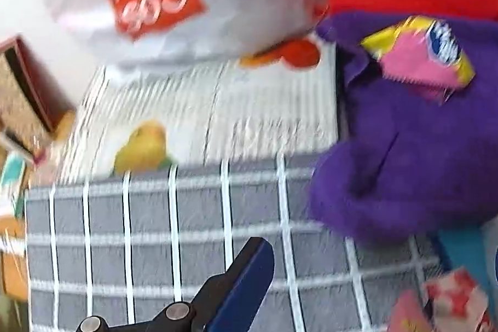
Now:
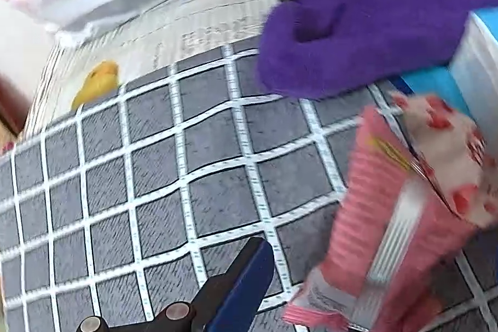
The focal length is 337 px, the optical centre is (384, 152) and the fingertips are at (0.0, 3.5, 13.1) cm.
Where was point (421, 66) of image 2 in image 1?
[456, 227]
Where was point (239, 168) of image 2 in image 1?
[283, 289]
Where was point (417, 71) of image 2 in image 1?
[452, 228]
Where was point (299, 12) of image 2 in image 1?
[353, 155]
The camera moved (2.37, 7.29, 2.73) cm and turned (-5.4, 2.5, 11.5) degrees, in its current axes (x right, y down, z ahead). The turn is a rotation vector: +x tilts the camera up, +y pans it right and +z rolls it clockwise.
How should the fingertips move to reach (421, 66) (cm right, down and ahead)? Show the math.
Same point in image 1: (456, 227)
Lens distortion: small
With the camera's turn undone = (456, 227) rotated by (5.4, -2.5, -11.5) degrees = (450, 180)
Shift in y = 180 - 66 = 114 px
Pixels from centre = 180 - 152 = 28 px
Depth = (focal length × move down - pixels from centre × move ahead) / shift = (337 × 7.29 - 28 × 2.73) / 114 = (2456.73 - 76.44) / 114 = 2380.29 / 114 = 20.9 cm
Right of the camera ≈ 2.4 cm
Down from the camera ≈ -5.5 cm
From the fingertips = (right, down, depth) - fingertips = (2.4, -5.5, 20.9) - (0.0, 3.5, 13.1) = (2.4, -9.0, 7.8) cm
Between the fingers? no
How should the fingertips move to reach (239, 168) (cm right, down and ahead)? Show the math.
Same point in image 1: (283, 289)
Lens distortion: too large to triangulate
Depth ≈ 17.4 cm
Right of the camera ≈ -8.0 cm
Down from the camera ≈ 0.9 cm
From the fingertips = (right, down, depth) - fingertips = (-8.0, 0.9, 17.4) - (0.0, 3.5, 13.1) = (-8.0, -2.6, 4.3) cm
Between the fingers? no
